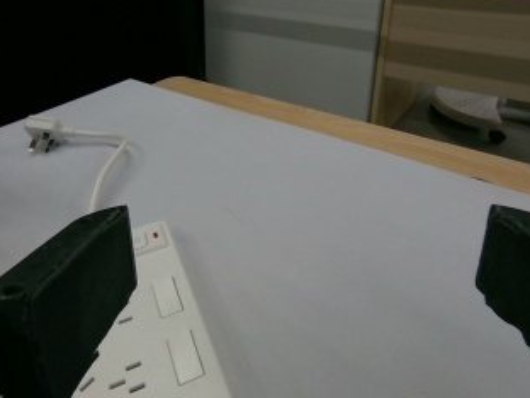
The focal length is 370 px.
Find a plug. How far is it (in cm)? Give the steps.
Position in the image: (41, 126)
Opposite edges: (29, 134), (63, 134)
Apparent span = 63 − 29 = 34 px
True span ≈ 3.9 cm
Depth = focal length × true span ÷ apparent span = 370 × 3.9 ÷ 34 = 42.4 cm
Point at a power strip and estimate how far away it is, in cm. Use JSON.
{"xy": [157, 361], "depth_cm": 19.4}
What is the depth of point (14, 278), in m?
0.062
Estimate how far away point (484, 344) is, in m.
0.221
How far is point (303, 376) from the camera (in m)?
0.209
